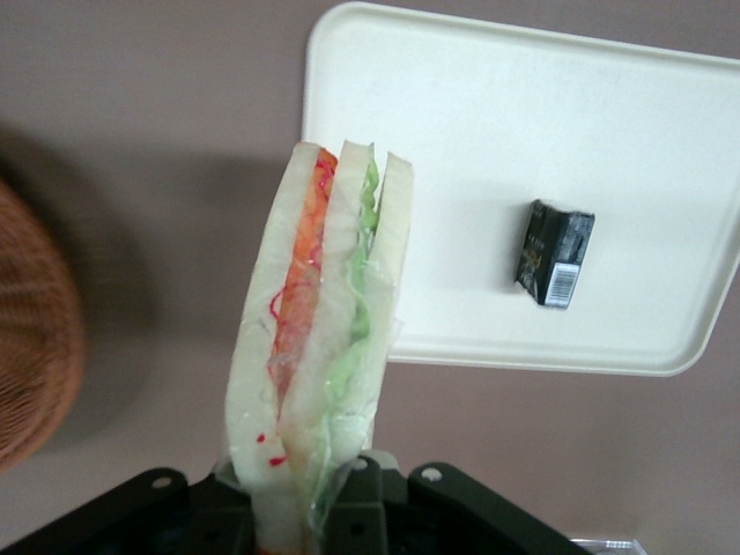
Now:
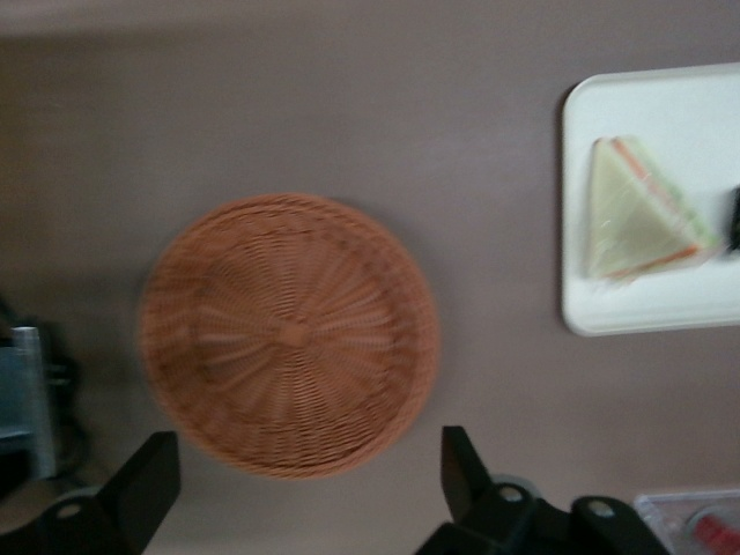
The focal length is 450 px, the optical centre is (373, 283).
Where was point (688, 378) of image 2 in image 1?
[444, 419]
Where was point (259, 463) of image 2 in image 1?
out of view
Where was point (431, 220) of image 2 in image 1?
[123, 174]
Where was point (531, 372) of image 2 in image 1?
hidden
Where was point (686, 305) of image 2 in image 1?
[451, 337]
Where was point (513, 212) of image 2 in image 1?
[239, 183]
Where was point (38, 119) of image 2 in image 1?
out of view
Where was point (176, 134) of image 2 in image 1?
out of view
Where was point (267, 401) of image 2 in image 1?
out of view
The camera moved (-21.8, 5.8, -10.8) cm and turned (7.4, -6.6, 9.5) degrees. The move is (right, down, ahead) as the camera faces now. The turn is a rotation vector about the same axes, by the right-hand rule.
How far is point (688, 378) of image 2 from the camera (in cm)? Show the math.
In image 1: (444, 419)
Lens distortion: small
With the camera's turn undone = (444, 419) rotated by (-7.4, 6.6, -9.5) degrees = (532, 471)
Disparity in x = 532 − 688 = -156 px
Pixels from centre = 532 − 373 = 159 px
Depth = (focal length × move right − pixels from centre × move ahead) / disparity = (450 × (-21.8) − 159 × (-10.8)) / (-156) = (-9810 − (-1717.2)) / (-156) = -8092.8 / (-156) = 51.9 cm
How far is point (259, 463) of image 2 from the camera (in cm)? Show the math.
In image 1: out of view, so can't triangulate
Estimated depth ≈ 47.4 cm
